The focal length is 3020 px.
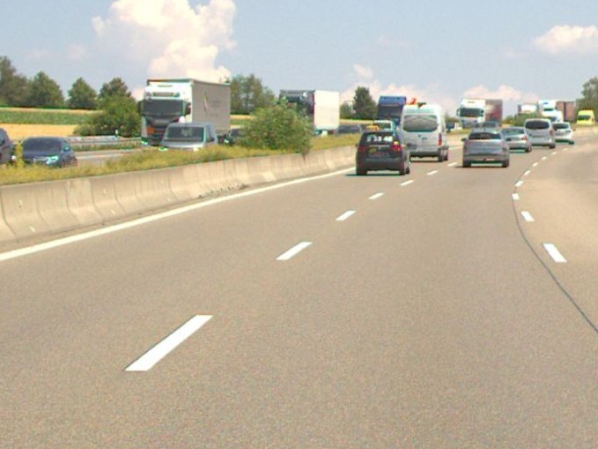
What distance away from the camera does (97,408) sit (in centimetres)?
1732

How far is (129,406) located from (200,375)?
2437 mm

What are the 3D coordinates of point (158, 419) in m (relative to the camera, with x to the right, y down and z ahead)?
(-0.77, 1.06, 16.59)

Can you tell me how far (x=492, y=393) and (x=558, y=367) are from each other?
88.6 inches

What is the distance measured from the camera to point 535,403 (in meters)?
17.7

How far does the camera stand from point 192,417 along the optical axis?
1682cm

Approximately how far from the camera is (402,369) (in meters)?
20.0

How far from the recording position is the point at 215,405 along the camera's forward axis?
57.5ft

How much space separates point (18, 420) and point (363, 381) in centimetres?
328

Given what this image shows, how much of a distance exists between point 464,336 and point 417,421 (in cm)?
703

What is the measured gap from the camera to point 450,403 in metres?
17.7

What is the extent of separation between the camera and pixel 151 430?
52.9ft

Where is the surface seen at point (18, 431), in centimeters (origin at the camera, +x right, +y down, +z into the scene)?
(-147, 108, 1595)

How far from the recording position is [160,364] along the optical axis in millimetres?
20480

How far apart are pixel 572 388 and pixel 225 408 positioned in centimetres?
270

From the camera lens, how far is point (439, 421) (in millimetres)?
16707

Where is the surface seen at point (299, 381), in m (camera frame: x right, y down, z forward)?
(0.01, 0.99, 19.14)

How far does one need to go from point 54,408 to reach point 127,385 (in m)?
1.54
